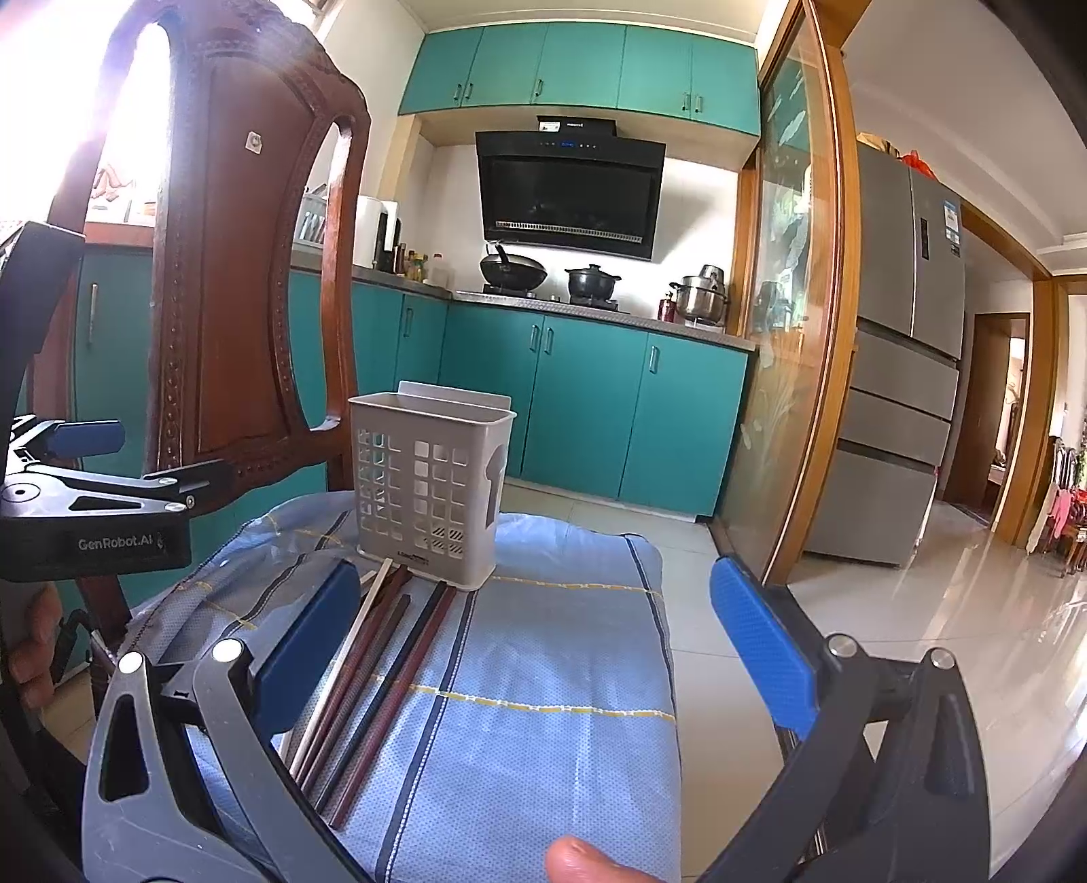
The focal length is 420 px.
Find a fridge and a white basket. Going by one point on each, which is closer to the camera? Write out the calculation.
Fridge: at (888, 350), depth ≈ 120.4 cm
White basket: at (428, 445), depth ≈ 33.3 cm
Comparison: 33.3 < 120.4
Answer: white basket
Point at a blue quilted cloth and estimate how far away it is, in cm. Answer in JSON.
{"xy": [534, 728], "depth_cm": 21.4}
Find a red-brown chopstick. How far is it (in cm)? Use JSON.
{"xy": [371, 737], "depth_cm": 18.0}
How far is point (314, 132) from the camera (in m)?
0.344
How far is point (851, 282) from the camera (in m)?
0.876
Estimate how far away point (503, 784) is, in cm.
16.8
